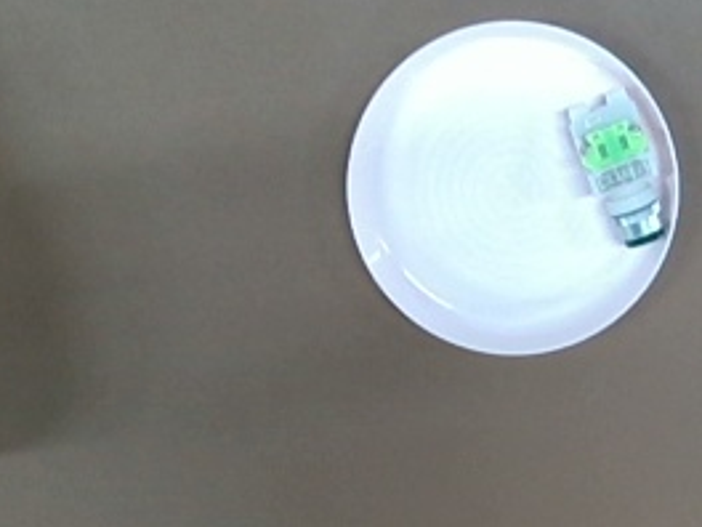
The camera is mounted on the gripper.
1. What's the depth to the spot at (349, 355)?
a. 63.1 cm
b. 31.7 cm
a
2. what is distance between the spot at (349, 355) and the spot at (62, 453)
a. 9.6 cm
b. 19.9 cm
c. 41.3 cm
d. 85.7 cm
b
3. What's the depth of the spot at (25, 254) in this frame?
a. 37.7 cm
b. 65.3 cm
b
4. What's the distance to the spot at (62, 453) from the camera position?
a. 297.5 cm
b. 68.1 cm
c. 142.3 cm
b
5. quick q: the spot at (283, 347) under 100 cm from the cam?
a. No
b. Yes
b
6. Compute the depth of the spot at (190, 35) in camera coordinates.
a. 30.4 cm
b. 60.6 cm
b
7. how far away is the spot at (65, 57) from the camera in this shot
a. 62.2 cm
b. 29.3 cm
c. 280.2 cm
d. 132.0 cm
a
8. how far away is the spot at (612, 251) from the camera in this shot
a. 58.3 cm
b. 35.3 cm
a
